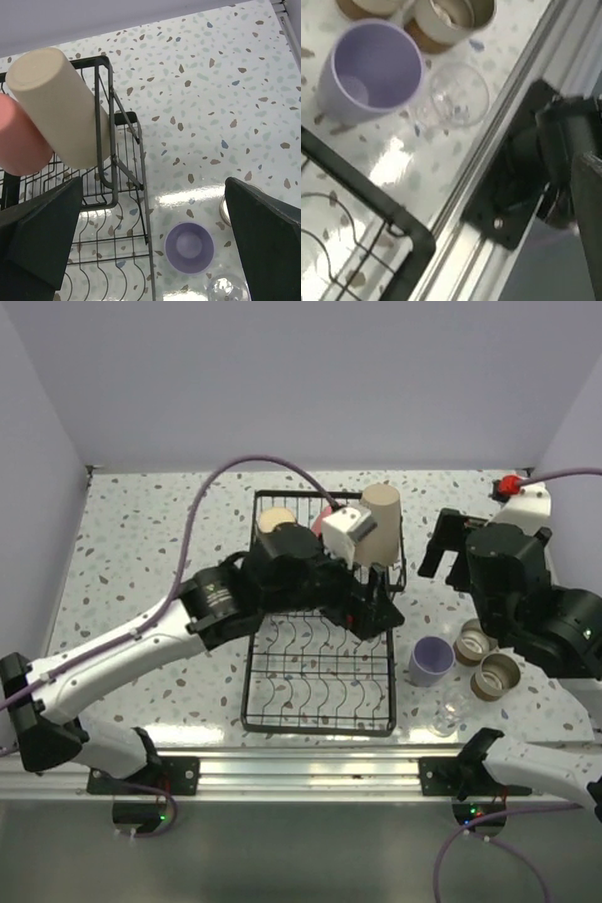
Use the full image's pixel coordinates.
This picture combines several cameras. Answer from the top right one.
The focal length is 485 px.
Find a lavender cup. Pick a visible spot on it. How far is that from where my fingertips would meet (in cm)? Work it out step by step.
Where the fingertips would meet: pixel (434, 161), depth ≈ 14.8 cm
Lavender cup: pixel (371, 68), depth ≈ 46.0 cm
Forward = object depth − fingertip depth = 46.0 − 14.8 = 31.2 cm
Right of the fingertips ≈ -7.8 cm
Down from the fingertips ≈ -3.7 cm
Total distance = √(forward² + right² + down²) = √(31.2² + (-7.8)² + (-3.7)²) = 32.4 cm
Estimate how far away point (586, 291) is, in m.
0.540
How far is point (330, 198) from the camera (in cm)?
44.2
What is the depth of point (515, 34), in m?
0.608
